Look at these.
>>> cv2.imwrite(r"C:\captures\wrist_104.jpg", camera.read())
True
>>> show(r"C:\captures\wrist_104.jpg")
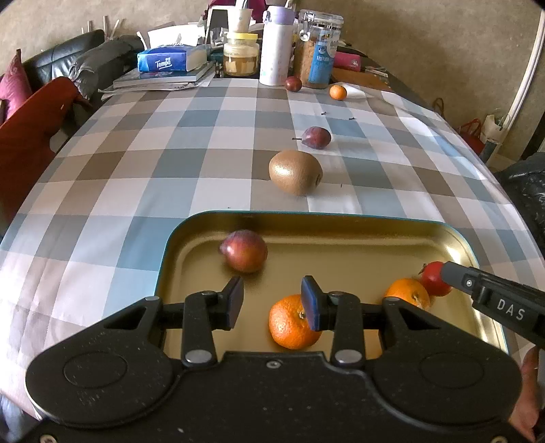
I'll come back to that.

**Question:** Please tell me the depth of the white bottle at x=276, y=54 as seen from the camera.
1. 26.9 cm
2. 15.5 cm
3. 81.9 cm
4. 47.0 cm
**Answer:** 4. 47.0 cm

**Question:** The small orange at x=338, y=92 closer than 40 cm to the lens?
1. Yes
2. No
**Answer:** 2. No

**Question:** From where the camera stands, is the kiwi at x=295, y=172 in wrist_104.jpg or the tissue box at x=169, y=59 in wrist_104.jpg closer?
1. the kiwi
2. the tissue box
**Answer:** 1. the kiwi

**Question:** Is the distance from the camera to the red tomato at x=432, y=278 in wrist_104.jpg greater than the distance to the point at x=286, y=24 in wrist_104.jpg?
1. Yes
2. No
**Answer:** 2. No

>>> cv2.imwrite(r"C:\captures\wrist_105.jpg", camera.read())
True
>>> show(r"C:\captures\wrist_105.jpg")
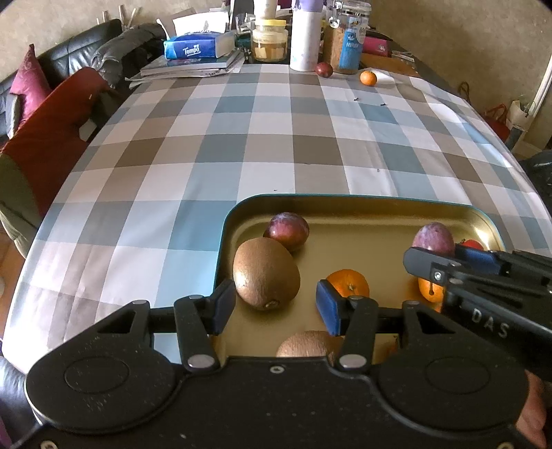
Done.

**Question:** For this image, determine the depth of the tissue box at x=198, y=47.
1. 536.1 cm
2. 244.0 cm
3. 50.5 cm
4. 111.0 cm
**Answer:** 3. 50.5 cm

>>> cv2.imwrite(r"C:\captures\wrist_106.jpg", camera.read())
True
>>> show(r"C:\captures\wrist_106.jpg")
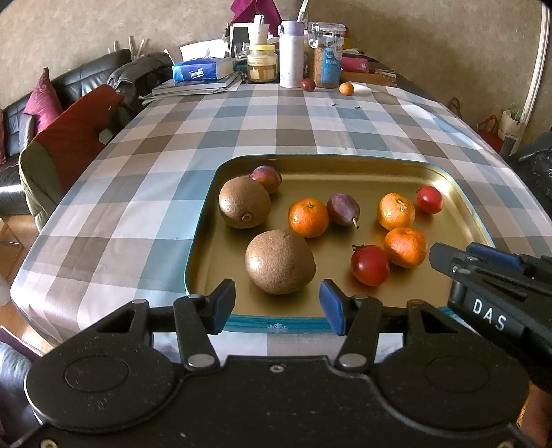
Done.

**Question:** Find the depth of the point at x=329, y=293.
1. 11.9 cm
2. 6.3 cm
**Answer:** 1. 11.9 cm

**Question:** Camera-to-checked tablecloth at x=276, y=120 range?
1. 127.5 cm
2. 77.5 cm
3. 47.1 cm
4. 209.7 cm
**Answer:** 3. 47.1 cm

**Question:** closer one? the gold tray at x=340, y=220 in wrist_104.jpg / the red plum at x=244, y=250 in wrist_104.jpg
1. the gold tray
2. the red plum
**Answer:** 2. the red plum

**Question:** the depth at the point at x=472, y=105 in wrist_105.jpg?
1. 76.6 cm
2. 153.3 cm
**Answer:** 2. 153.3 cm

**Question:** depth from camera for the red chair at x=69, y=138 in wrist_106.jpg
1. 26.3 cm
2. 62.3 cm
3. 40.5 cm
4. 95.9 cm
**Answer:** 3. 40.5 cm

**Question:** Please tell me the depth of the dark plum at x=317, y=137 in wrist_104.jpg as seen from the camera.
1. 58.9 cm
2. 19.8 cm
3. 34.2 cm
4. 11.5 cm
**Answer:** 3. 34.2 cm

